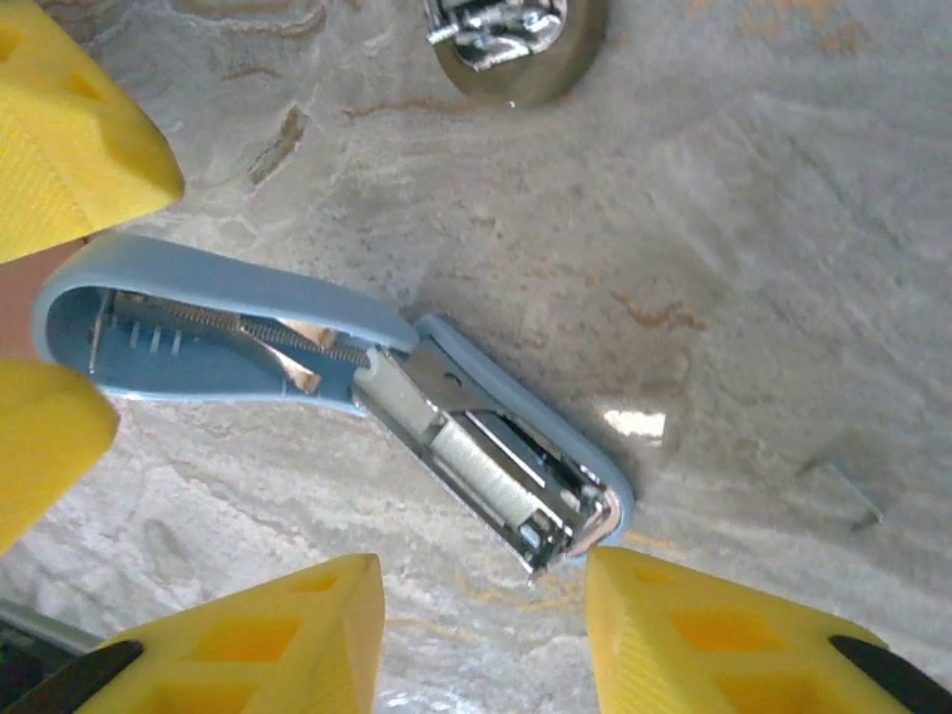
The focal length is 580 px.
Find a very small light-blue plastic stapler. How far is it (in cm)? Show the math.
Pixel: (156, 319)
Edges: (63, 265), (633, 509)
Size in pixels = √((633 - 63)² + (509 - 265)²) = 620 px
True size ≈ 10.7 cm
Distance = focal length · true size / size in pixels = 580 · 10.7 / 620 = 10.0 cm
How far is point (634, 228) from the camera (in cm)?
9.6
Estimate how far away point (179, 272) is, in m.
0.091
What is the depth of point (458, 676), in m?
0.164
